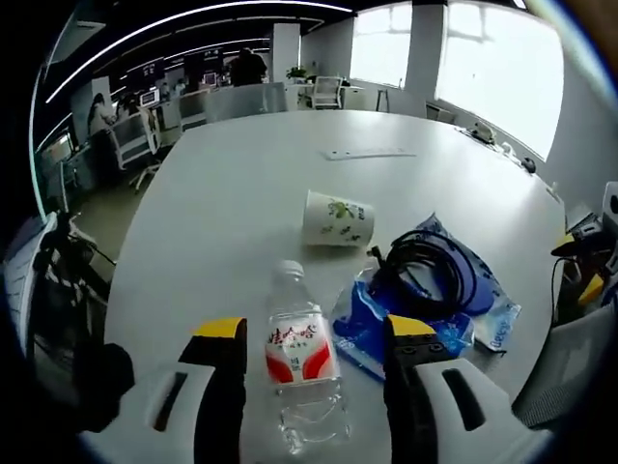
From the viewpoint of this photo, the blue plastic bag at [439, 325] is seventeen centimetres away.
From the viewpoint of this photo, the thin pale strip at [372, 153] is fifty centimetres away.
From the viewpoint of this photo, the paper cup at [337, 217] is twenty-two centimetres away.
